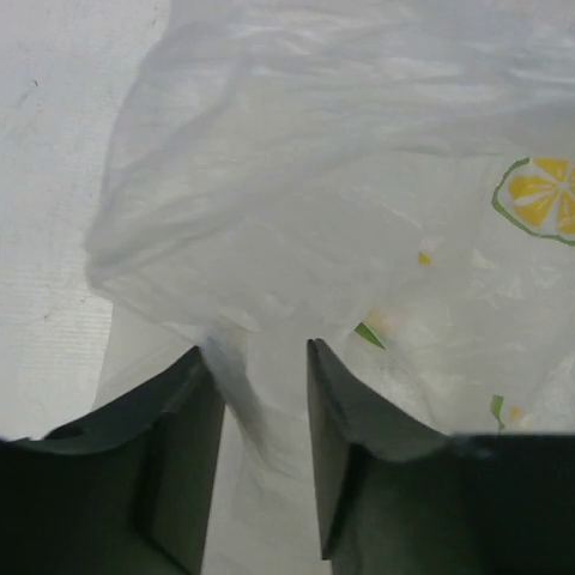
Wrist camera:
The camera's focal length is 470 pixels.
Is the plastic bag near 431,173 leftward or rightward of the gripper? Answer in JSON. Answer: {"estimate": "right"}
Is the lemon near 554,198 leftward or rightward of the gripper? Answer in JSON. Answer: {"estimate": "right"}
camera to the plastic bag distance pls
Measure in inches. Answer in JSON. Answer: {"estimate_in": 13}
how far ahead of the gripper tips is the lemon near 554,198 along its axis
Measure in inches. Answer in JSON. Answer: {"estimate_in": 8}
